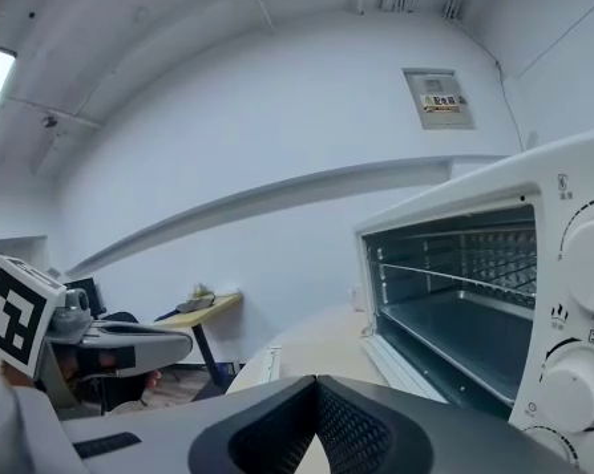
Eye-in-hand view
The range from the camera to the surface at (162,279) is 1.7 m.
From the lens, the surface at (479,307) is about 0.3 m away.
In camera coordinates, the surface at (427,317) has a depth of 0.3 m.
